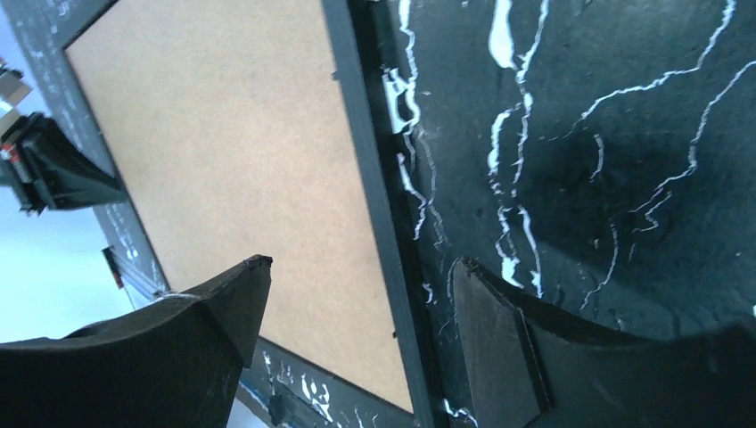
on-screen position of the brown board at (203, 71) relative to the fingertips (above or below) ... Above.
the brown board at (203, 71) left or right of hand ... Left.
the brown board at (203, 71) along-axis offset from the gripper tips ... 17.3 cm.
